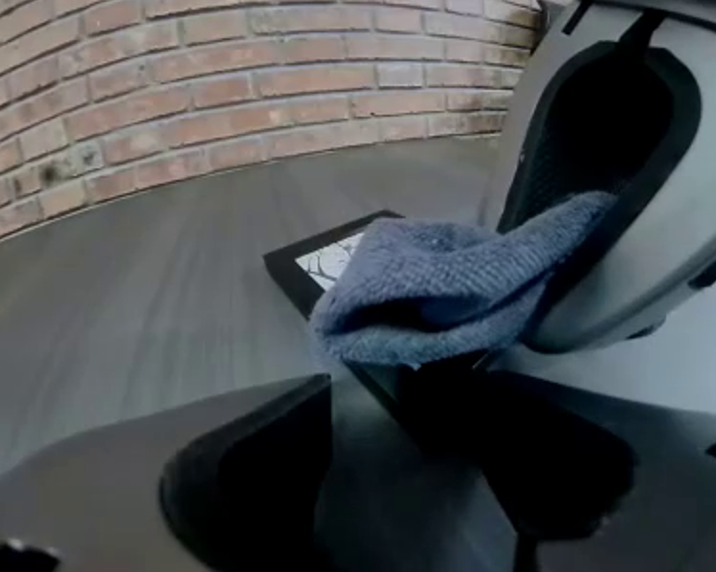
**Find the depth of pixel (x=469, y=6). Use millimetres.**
around 450 millimetres

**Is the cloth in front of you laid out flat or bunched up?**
Bunched up

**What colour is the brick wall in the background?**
Reddish-brown

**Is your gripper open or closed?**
Your gripper is open.

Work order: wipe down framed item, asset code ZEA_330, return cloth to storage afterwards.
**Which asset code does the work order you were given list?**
ZEA_330

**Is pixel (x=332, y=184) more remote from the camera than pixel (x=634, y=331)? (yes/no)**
yes

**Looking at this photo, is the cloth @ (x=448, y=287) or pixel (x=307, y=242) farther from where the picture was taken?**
pixel (x=307, y=242)

